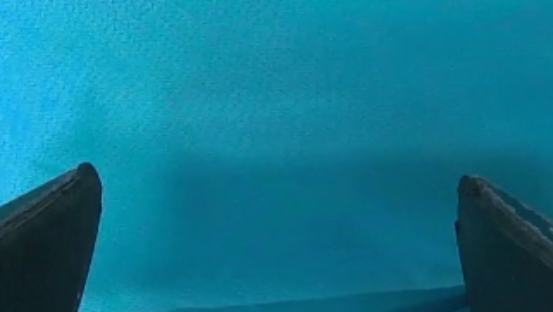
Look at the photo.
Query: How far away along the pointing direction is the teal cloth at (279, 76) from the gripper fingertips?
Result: 4.2 centimeters in the pointing direction.
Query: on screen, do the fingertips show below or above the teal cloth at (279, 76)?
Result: The fingertips appear below the teal cloth at (279, 76) in the image.
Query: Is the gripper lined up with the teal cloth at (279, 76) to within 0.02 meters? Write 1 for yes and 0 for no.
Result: 1
